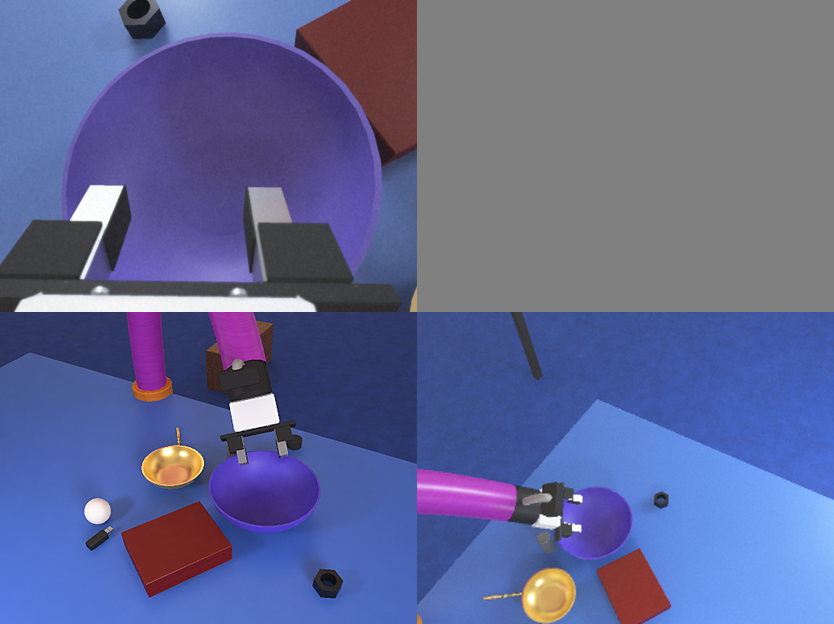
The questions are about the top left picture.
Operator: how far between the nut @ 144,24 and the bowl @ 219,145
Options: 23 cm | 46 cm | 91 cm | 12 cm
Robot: 12 cm
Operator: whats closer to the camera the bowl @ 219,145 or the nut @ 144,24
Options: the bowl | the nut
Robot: the bowl
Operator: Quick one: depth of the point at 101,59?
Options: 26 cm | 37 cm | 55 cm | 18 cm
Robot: 26 cm
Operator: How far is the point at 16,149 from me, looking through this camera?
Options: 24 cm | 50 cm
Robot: 24 cm
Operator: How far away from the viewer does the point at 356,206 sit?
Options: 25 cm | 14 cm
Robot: 14 cm
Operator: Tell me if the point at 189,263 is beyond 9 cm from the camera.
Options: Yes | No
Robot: Yes
